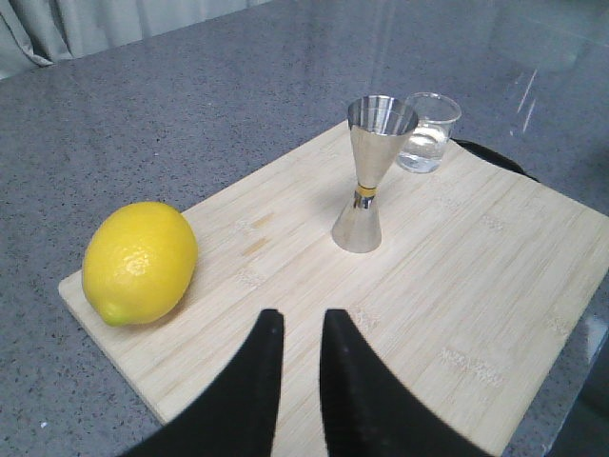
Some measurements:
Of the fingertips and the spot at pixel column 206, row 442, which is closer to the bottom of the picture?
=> the spot at pixel column 206, row 442
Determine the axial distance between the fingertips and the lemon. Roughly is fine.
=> 153 millimetres
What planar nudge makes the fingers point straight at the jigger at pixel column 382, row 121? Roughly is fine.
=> 56 millimetres to the right; 16 millimetres up
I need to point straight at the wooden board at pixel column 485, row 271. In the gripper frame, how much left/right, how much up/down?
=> 144 millimetres to the right; 102 millimetres down
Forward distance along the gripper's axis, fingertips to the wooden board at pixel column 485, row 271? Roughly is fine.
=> 227 millimetres
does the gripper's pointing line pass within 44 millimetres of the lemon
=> nope
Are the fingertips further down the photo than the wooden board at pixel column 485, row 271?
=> yep
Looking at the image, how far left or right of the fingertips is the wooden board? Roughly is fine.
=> 144 millimetres to the right
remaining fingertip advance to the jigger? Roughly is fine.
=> 221 millimetres
